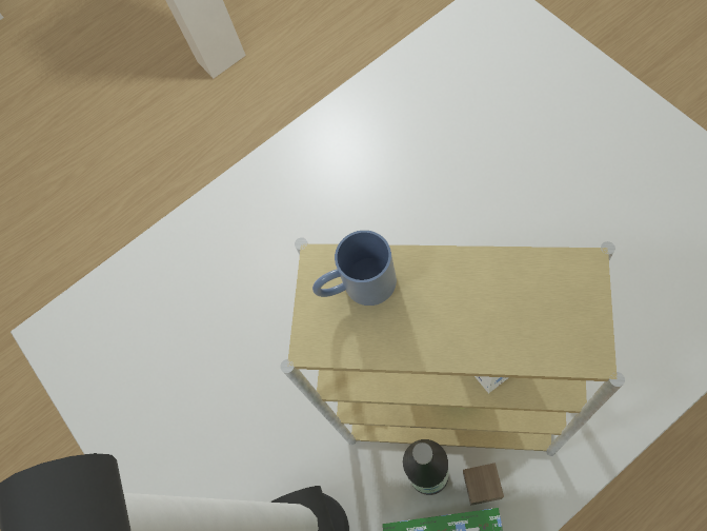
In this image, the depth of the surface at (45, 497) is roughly 0.6 m.
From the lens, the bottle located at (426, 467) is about 1.1 m away.
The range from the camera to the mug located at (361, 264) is 0.9 m.
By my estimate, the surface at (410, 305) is 0.8 m from the camera.
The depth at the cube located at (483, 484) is 1.3 m.
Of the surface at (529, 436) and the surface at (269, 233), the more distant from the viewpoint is the surface at (269, 233).
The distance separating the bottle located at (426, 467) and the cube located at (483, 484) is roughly 0.2 m.
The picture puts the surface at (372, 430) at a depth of 1.4 m.
